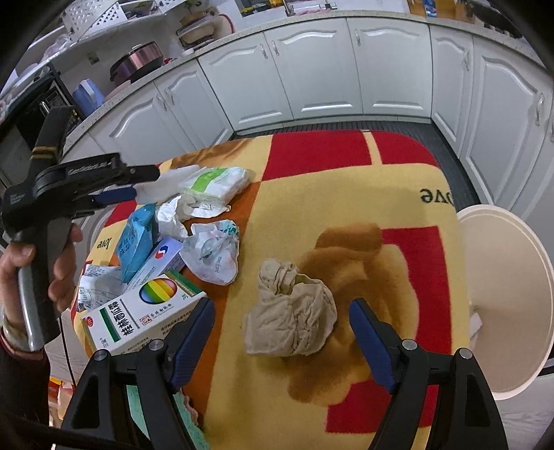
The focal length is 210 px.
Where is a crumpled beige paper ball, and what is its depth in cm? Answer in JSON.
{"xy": [291, 315], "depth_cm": 11.2}
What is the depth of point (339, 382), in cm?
11.5
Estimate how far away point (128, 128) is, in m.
0.618
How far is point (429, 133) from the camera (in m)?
0.908
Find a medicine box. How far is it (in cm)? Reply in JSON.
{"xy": [145, 315], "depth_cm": 12.7}
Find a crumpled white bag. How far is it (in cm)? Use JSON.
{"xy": [213, 253], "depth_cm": 17.4}
